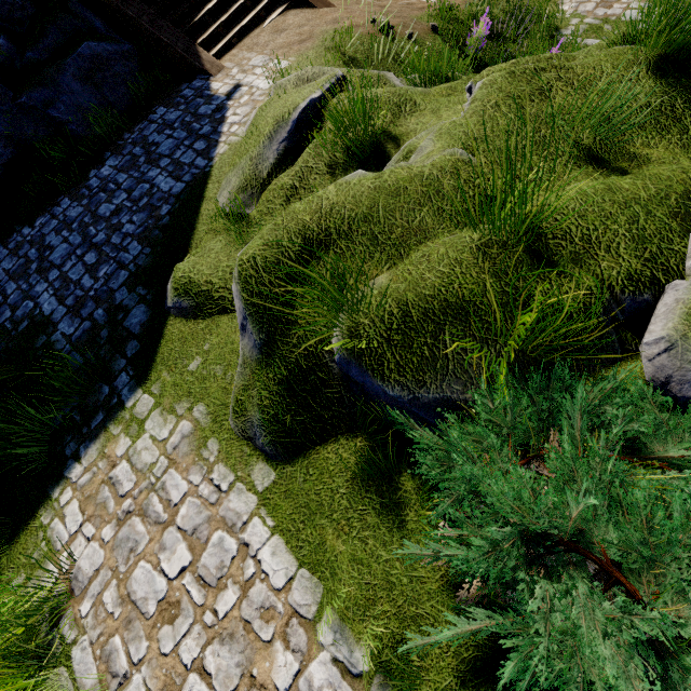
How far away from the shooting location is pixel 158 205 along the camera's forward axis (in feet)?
19.3

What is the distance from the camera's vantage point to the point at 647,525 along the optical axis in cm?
165

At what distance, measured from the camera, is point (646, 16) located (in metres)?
3.59

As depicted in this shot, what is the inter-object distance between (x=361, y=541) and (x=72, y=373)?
178 inches

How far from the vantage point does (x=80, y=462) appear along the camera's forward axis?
3990 mm

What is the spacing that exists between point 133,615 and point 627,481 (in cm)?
392

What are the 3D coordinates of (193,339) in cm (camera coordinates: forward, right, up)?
(428, -188, 7)

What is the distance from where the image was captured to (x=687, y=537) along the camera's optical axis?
1.63 m

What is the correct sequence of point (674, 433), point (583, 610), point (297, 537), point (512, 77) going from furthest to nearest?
point (512, 77), point (297, 537), point (674, 433), point (583, 610)

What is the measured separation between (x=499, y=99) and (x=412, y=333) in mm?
2794

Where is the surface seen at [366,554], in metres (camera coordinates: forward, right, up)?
(2.58, 0.16, -1.56)

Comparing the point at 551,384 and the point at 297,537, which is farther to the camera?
the point at 297,537

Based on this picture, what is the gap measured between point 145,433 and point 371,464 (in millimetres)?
2651

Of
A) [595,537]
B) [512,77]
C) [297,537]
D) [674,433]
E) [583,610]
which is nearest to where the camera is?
[583,610]

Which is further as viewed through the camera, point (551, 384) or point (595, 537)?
point (551, 384)

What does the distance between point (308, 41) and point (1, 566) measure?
990 centimetres

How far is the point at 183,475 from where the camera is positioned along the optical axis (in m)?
3.44

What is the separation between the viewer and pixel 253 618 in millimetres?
2650

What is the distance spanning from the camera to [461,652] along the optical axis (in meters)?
2.16

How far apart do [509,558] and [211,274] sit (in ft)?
13.8

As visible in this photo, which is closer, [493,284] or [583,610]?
[583,610]

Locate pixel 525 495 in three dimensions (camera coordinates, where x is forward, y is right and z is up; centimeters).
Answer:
(176, 92, -76)

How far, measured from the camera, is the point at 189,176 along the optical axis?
599 centimetres
